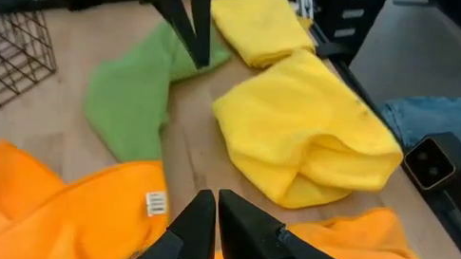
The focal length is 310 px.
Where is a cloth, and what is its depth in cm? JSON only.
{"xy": [314, 148], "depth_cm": 30.1}
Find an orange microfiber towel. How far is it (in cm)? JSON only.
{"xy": [23, 220], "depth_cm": 25.6}
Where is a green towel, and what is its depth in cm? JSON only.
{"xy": [125, 100], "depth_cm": 34.8}
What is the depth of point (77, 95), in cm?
41.2
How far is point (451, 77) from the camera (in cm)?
166.3
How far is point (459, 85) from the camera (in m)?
1.628
